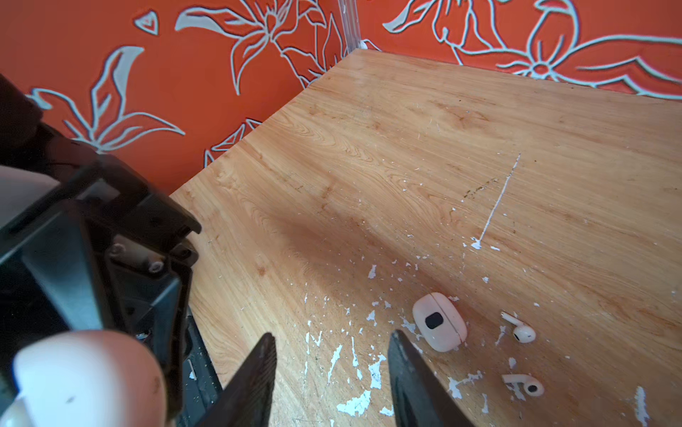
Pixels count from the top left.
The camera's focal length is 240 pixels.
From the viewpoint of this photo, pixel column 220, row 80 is 582 mm away.
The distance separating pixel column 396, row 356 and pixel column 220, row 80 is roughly 671 mm.
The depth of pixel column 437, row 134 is 453 mm.
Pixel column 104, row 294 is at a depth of 94 mm.
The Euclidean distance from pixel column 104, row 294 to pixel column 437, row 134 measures 488 mm.
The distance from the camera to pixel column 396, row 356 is 89 mm.
